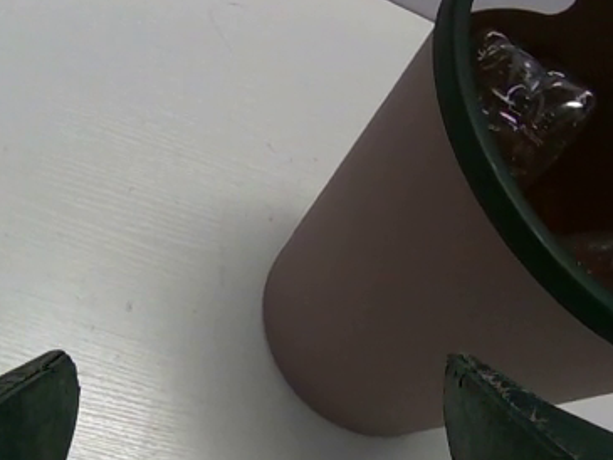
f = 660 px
Prompt: From the viewpoint of this shot, is the point at (482, 84) under 68 cm away? Answer yes or no.
Response: yes

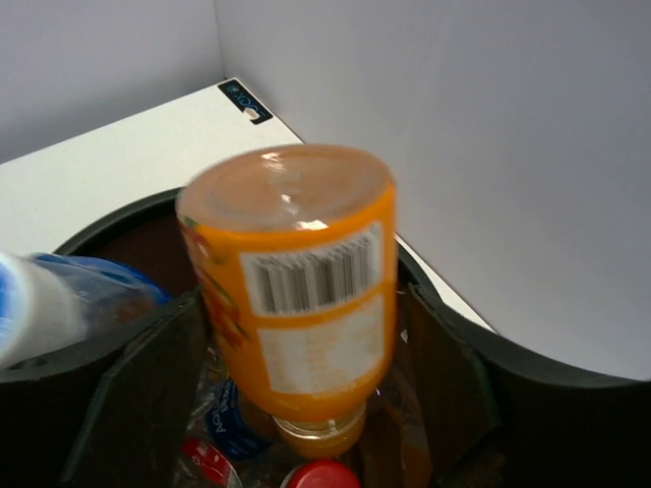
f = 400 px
Prompt: From the viewpoint of this shot, is the point at (100, 342) under 4 cm away? Answer yes or no.
Response: no

